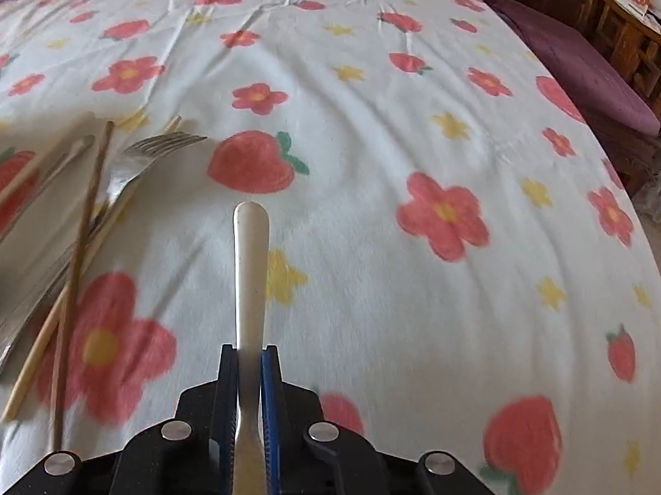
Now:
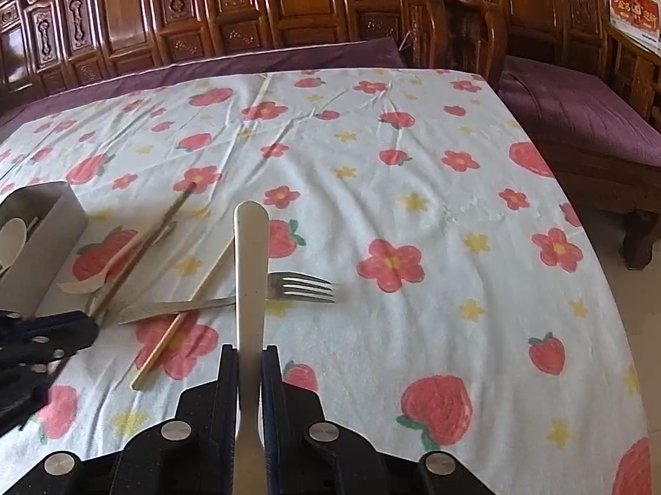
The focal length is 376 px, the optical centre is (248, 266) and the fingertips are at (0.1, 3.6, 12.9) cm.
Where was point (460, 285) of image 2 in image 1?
[533, 254]
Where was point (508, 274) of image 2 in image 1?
[576, 242]
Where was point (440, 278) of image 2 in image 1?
[509, 242]
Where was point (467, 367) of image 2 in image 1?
[555, 379]
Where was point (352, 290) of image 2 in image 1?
[396, 254]
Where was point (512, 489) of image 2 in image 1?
out of view
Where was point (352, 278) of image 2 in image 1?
[392, 233]
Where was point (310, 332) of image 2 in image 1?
[341, 332]
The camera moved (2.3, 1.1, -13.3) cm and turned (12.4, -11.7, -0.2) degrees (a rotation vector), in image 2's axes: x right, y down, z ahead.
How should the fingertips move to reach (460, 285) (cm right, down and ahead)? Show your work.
In image 1: (533, 254)
Lens distortion: too large to triangulate
Depth by eye ≈ 26.0 cm
Right of the camera ≈ 16.5 cm
Down from the camera ≈ 1.5 cm
From the fingertips = (right, down, depth) − fingertips = (16.5, 1.5, 26.0) − (0.1, 3.6, 12.9) = (16.4, -2.1, 13.1) cm
If I closed now, would that point be between the fingertips? no
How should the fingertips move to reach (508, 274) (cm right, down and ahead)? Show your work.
In image 1: (576, 242)
Lens distortion: too large to triangulate
Depth by eye ≈ 25.5 cm
Right of the camera ≈ 21.3 cm
Down from the camera ≈ 0.7 cm
From the fingertips = (right, down, depth) − fingertips = (21.3, 0.7, 25.5) − (0.1, 3.6, 12.9) = (21.2, -2.9, 12.6) cm
If I closed now, would that point be between the fingertips? no
